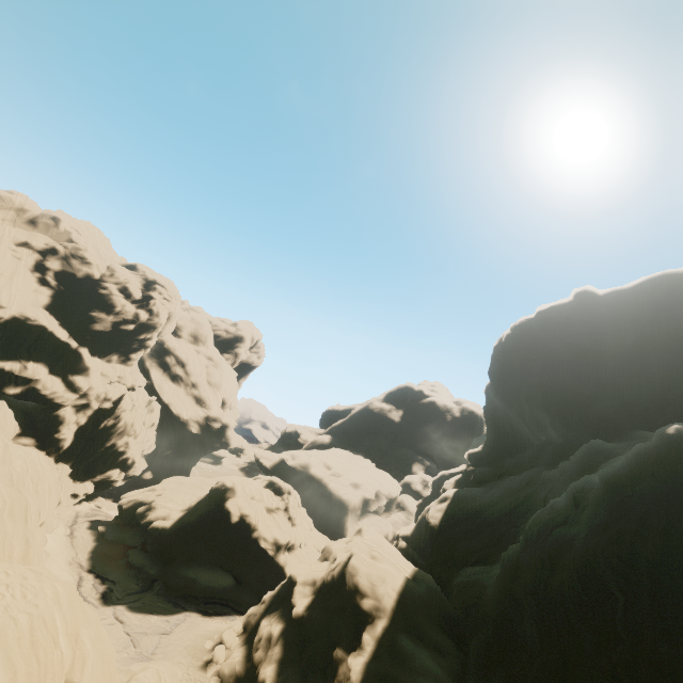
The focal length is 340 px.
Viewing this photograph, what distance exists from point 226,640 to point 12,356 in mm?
43458

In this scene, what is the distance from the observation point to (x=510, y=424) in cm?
4941

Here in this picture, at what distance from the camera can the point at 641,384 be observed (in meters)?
33.9

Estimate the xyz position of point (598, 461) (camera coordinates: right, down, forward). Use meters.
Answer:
(20.63, 9.65, 27.45)

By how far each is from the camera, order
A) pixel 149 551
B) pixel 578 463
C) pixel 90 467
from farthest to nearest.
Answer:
pixel 90 467 → pixel 149 551 → pixel 578 463

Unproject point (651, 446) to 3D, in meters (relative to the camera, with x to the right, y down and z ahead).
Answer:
(17.13, 5.81, 18.88)

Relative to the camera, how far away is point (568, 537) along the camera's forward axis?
19453 mm

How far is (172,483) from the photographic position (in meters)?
51.4

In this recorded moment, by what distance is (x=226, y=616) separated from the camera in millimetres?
34219

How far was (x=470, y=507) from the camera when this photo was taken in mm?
38719

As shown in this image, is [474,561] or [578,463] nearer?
[578,463]

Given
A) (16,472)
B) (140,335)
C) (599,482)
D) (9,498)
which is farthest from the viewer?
(140,335)

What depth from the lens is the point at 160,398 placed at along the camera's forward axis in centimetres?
7250

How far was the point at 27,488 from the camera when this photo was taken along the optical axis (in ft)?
89.1

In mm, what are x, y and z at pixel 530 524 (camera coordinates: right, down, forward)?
(13148, 12703, 23703)

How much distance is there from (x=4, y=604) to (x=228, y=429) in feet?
228

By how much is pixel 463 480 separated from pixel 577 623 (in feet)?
111

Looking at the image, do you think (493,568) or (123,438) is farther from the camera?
(123,438)

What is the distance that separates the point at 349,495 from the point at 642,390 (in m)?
55.8

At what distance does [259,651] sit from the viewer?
86.1ft

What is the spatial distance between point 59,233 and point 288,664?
67.4m

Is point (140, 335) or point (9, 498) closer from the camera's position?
point (9, 498)

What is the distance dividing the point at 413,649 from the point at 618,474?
17.7 metres
